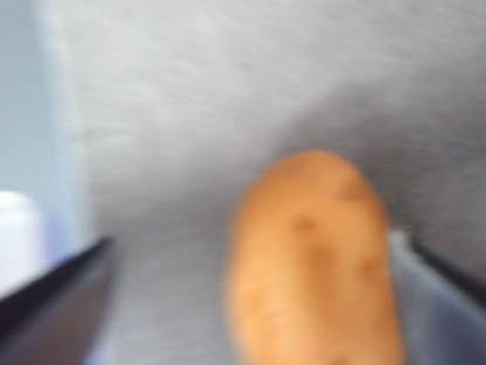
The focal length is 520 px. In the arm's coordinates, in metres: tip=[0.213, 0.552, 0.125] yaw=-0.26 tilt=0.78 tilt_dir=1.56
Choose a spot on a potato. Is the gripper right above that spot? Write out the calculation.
Potato: at (314, 281)
Where the gripper would land: (287, 268)
Offset right in the image ≈ 0.008 m
Offset up in the image ≈ -0.004 m
Image right, in the arm's axes = (cos(yaw), sin(yaw)) = (cos(-0.26), sin(-0.26)) = (0.966, -0.257)
Image up, in the arm's axes = (-sin(yaw), cos(yaw)) = (0.257, 0.966)
Move = offset right × image right + offset up × image up = 0.008 × (0.966, -0.257) + (-0.004) × (0.257, 0.966) = (0.007, -0.006) m
New position = tip + move = (0.213, 0.552) + (0.007, -0.006) = (0.220, 0.546) m
Distance to move = √(0.007² + (-0.006)²) = 0.009 m
Lined up (within 0.02 m)? 0.009 < 0.02, so yes
